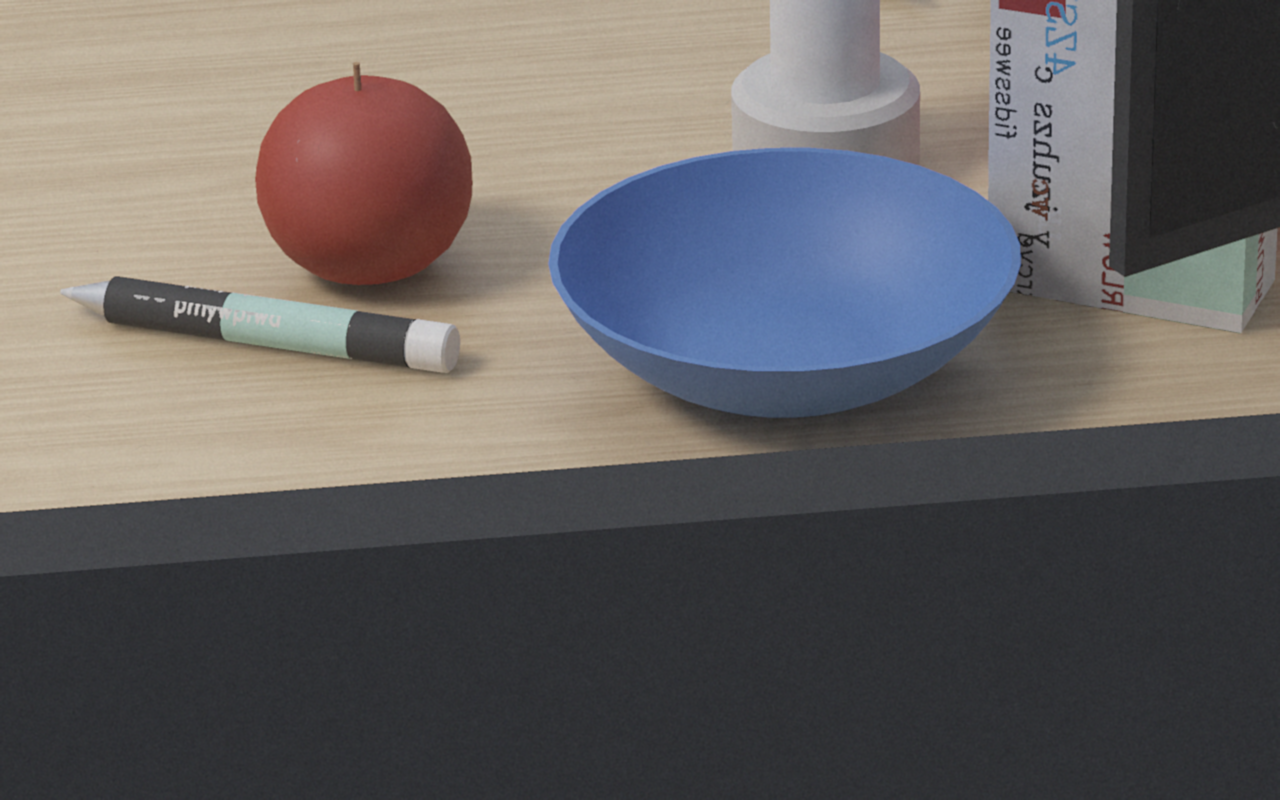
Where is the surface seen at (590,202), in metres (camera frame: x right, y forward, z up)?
(-0.017, 1.471, 0.068)

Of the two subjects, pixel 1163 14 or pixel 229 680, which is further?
pixel 1163 14

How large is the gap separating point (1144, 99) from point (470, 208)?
13.96 inches

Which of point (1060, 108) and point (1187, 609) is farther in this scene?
point (1060, 108)

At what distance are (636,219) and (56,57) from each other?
0.310 metres

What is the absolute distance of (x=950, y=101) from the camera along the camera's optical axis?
162.3 centimetres

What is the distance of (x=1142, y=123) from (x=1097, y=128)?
16.6 cm

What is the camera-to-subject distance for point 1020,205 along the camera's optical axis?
147.2 centimetres

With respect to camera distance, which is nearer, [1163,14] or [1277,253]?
[1163,14]

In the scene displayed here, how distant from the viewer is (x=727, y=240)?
149.5 centimetres

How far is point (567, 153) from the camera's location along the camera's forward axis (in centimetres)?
159.5

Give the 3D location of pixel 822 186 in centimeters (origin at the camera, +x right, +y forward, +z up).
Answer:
(6.4, 149.9, 7.5)

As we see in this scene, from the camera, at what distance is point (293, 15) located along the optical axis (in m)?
1.707

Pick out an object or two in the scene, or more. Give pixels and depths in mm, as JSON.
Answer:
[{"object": "marker", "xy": [272, 322], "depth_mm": 1463}]

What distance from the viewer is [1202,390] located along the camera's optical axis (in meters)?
1.429

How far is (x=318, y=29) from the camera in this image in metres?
1.695

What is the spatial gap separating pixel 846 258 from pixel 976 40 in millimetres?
209

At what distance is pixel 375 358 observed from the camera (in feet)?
4.773
